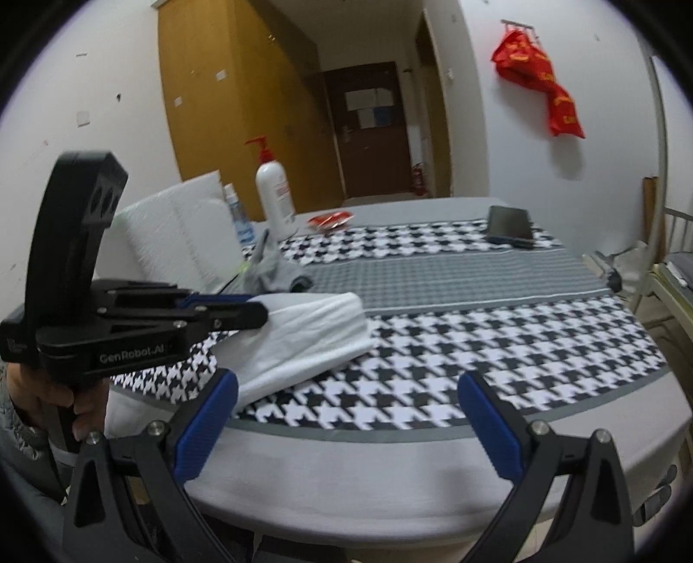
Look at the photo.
Tell me the distance from the viewpoint to the spot at pixel (554, 219).
Approx. 1123 mm.
Tell me the distance from the viewpoint to the spot at pixel (376, 186).
Approx. 3709 mm.
Tell me the distance from the viewpoint to the spot at pixel (471, 500).
Approx. 97 mm.
Tell me the distance from the viewpoint to the spot at pixel (133, 250).
Approx. 210 mm.
Tell me the distance from the viewpoint to the spot at pixel (421, 147).
Approx. 3192 mm.
Tell me the distance from the viewpoint to the spot at pixel (233, 87).
Approx. 1069 mm.
what is distance of the spot at pixel (160, 174) to the camera
Approx. 1225 mm.
Based on this photo, what's the distance between the spot at pixel (471, 500) and the spot at pixel (376, 186)?
Approx. 4018 mm.
